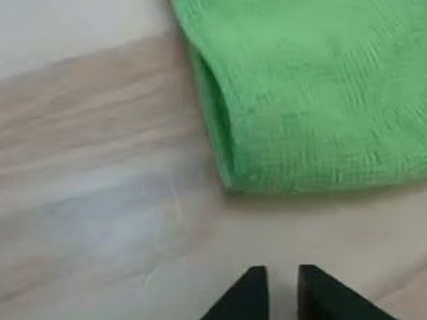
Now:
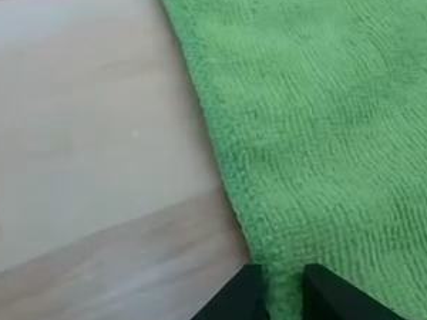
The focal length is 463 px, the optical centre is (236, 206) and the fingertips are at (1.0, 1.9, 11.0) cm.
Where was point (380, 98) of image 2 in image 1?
out of view
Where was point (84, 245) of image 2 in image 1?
[51, 70]
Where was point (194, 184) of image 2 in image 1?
[149, 27]
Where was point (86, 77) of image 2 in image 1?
out of view
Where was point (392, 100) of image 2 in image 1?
out of view
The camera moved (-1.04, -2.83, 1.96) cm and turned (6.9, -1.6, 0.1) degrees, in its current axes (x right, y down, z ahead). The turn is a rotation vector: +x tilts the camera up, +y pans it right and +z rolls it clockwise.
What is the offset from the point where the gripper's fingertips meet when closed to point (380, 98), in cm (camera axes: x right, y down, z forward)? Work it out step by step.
In image 1: out of view, so can't triangulate
Estimated depth ~ 13.5 cm
Right of the camera = (x - centre x) * depth / focal length = (380 - 236) * 13.5 / 463 = 4.2 cm
Down from the camera = (y - centre y) * depth / focal length = (98 - 206) * 13.5 / 463 = -3.1 cm
Offset = (right, down, depth) - fingertips = (4.2, -3.1, 13.5) - (1.0, 1.9, 11.0) = (3.2, -5.0, 2.5) cm
Between the fingers? no
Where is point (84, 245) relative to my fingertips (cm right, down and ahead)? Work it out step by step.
In image 1: (51, 70)
Lens distortion: small
Without the rotation = (51, 70) rotated by (-6.9, 1.6, -0.1) degrees = (70, 130)
Disparity in y = 130 - 245 = -115 px
Pixels from centre = 130 - 206 = -76 px
Depth = (focal length * move down - pixels from centre * move ahead) / disparity = (463 * (-2.83) - (-76) * 1.96) / (-115) = (-1310.29 - (-148.96)) / (-115) = -1161.33 / (-115) = 10.1 cm
Right of the camera = (x - centre x) * depth / focal length = (84 - 236) * 10.1 / 463 = -3.3 cm
Down from the camera = (y - centre y) * depth / focal length = (245 - 206) * 10.1 / 463 = 0.9 cm
Offset = (right, down, depth) - fingertips = (-3.3, 0.9, 10.1) - (1.0, 1.9, 11.0) = (-4.3, -1.0, -0.9) cm
Between the fingers? maybe
